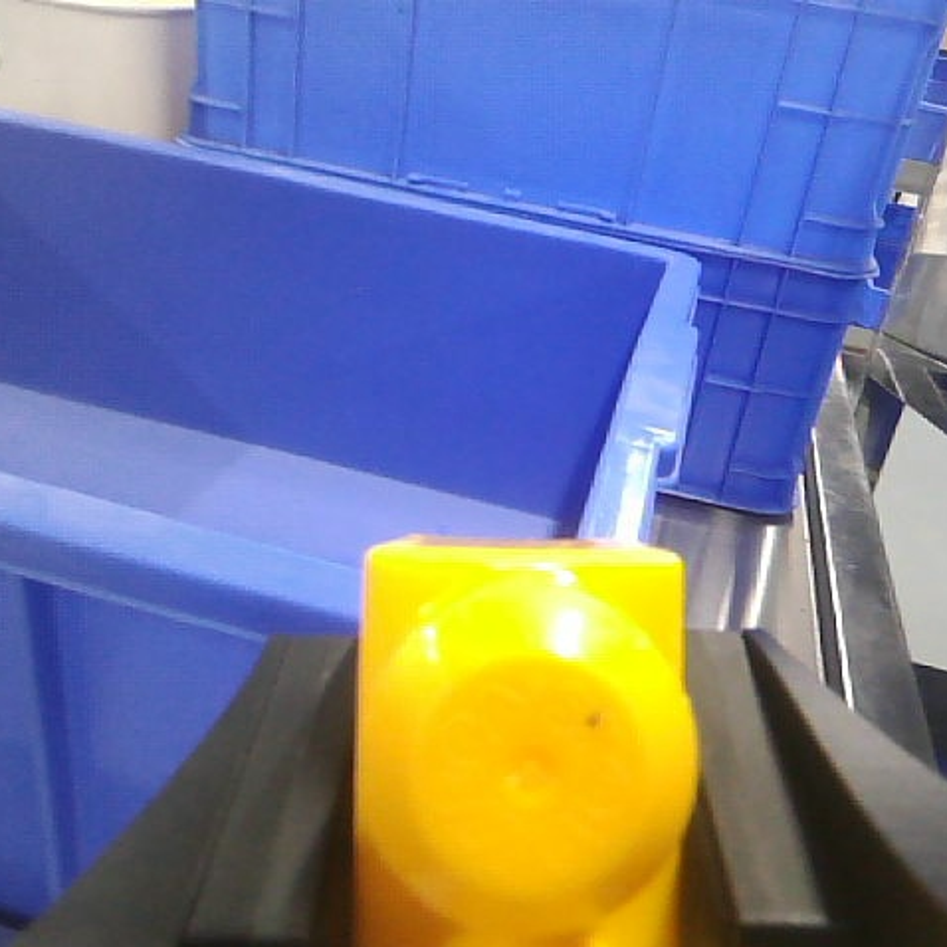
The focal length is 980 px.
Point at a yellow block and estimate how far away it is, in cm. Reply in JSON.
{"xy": [527, 741], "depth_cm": 7.8}
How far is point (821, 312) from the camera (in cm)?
56.5
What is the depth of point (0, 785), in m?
0.280
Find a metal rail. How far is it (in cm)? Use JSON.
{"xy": [852, 575], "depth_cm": 54.5}
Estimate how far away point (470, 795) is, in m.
0.077
